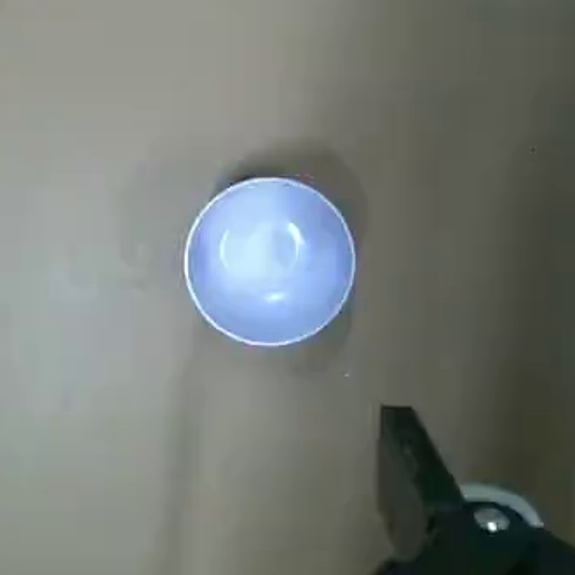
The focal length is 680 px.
the bowl at pixel 269,248 L/R	Right.
end effector to the bowl at pixel 269,248 axial	43.2 centimetres.
